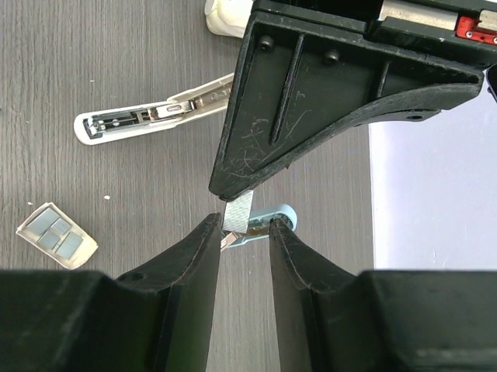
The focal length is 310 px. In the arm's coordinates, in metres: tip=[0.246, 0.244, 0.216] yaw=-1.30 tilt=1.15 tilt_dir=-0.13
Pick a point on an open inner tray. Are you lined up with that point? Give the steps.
Open inner tray: at (57, 235)
Going straight down, the gripper lands at: (243, 222)
Offset right in the image: about -0.047 m
Offset up in the image: about -0.013 m
Image right, in the arm's axes = (cos(yaw), sin(yaw)) = (cos(-1.30), sin(-1.30)) = (0.267, -0.964)
Image up, in the arm's axes = (-sin(yaw), cos(yaw)) = (0.964, 0.267)
Move = offset right * image right + offset up * image up = -0.047 * (0.267, -0.964) + (-0.013) * (0.964, 0.267) = (-0.025, 0.042) m
New position = tip + move = (0.246, 0.244) + (-0.025, 0.042) = (0.221, 0.286) m
Length of the move = sqrt((-0.025)^2 + 0.042^2) = 0.049 m
Lined up (within 0.02 m)? 0.049 >= 0.02, so no
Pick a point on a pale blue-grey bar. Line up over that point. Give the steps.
Pale blue-grey bar: at (286, 210)
Going straight down, the gripper lands at: (243, 222)
Offset right in the image: about 0.127 m
Offset up in the image: about 0.012 m
Image right, in the arm's axes = (cos(yaw), sin(yaw)) = (cos(-1.30), sin(-1.30)) = (0.267, -0.964)
Image up, in the arm's axes = (-sin(yaw), cos(yaw)) = (0.964, 0.267)
Move = offset right * image right + offset up * image up = 0.127 * (0.267, -0.964) + 0.012 * (0.964, 0.267) = (0.045, -0.119) m
New position = tip + move = (0.246, 0.244) + (0.045, -0.119) = (0.291, 0.125) m
Length of the move = sqrt(0.045^2 + (-0.119)^2) = 0.127 m
Lined up to begin with (within 0.02 m)? 0.127 >= 0.02, so no
